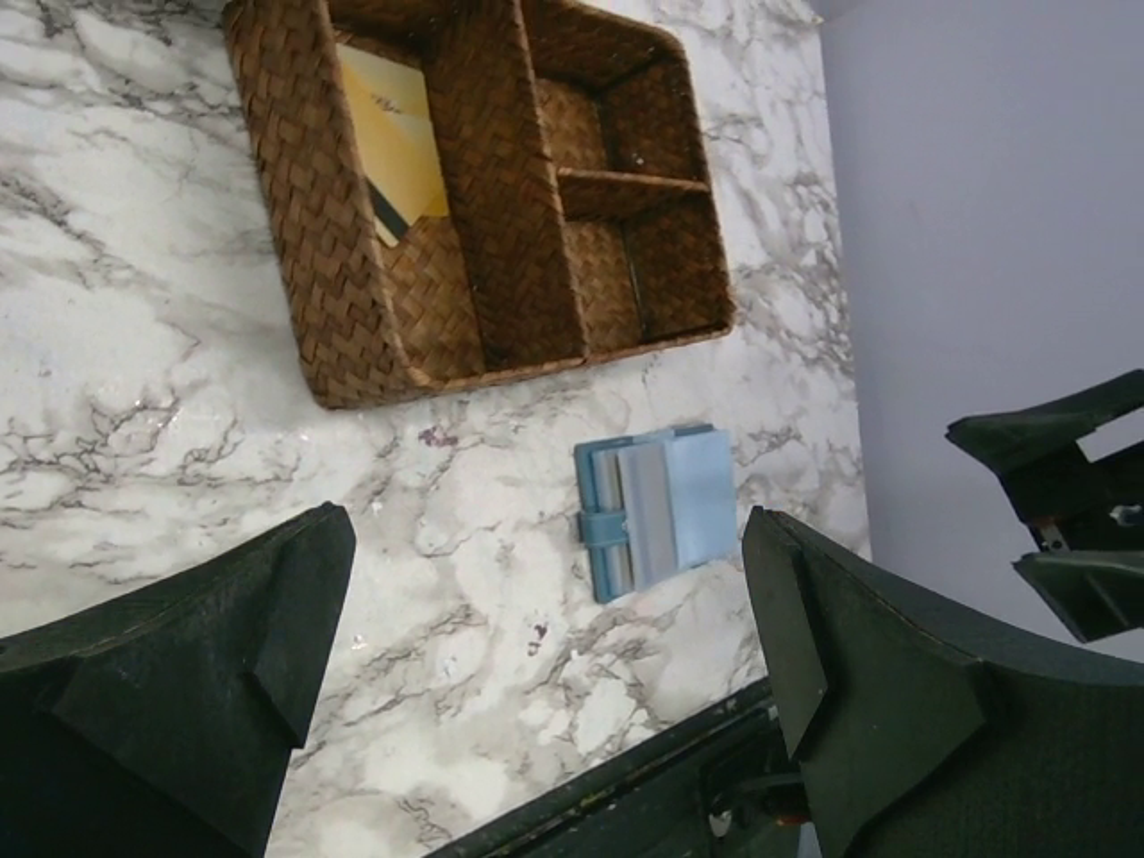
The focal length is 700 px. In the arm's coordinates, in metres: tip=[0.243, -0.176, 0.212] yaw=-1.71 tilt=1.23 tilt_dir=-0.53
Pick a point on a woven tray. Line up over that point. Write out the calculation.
Woven tray: at (569, 99)
Where the gripper would land: (203, 545)
Offset right in the image ≈ 0.199 m
Offset up in the image ≈ 0.303 m
Image right, in the arm's axes = (cos(yaw), sin(yaw)) = (cos(-1.71), sin(-1.71)) = (-0.139, -0.990)
Image up, in the arm's axes = (-sin(yaw), cos(yaw)) = (0.990, -0.139)
Move = offset right · image right + offset up · image up = 0.199 · (-0.139, -0.990) + 0.303 · (0.990, -0.139) = (0.272, -0.239) m
Target = tip + move = (0.243, -0.176) + (0.272, -0.239) = (0.515, -0.415) m
Distance to move = √(0.272² + (-0.239)²) = 0.362 m
Lined up already (within 0.02 m)? 0.362 ≥ 0.02, so no
